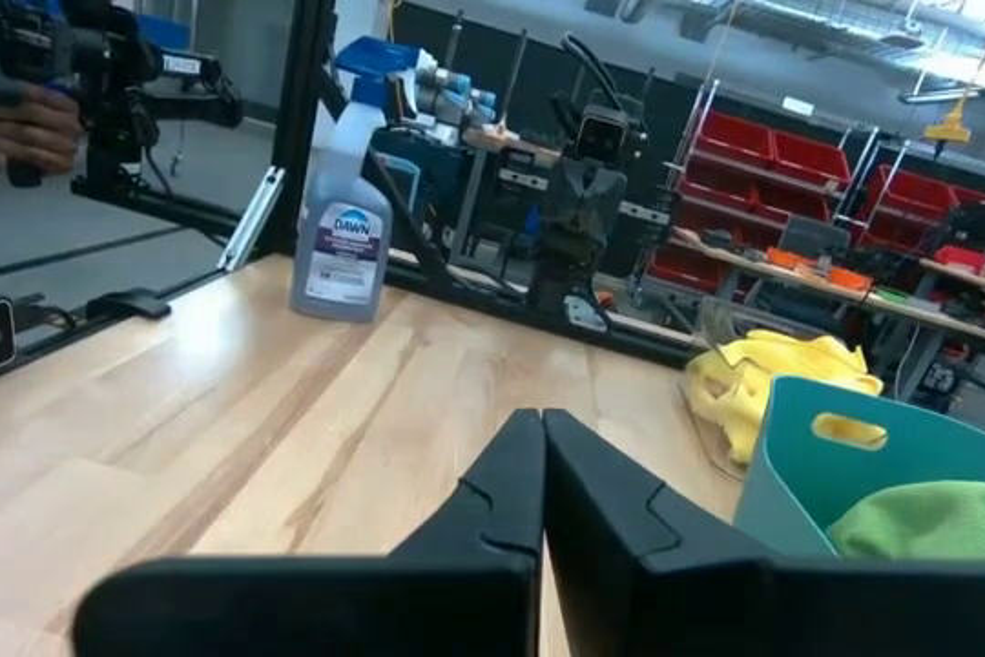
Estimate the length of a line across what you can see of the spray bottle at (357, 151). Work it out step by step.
Real span ≈ 27.5 cm
Edges: (331, 319), (376, 39)
Span in pixels = √((376 - 331)² + (319 - 39)²) = 284 px
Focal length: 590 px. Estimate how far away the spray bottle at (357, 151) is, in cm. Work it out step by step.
Depth = focal length · real span / span in pixels = 590 · 27.5 / 284 = 57.1 cm
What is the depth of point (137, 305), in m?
0.504
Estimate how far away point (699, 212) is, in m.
3.812
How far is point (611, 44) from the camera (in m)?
3.910
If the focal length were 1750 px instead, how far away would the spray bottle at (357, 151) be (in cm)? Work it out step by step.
Depth = focal length · real span / span in pixels = 1750 · 27.5 / 284 = 169.5 cm
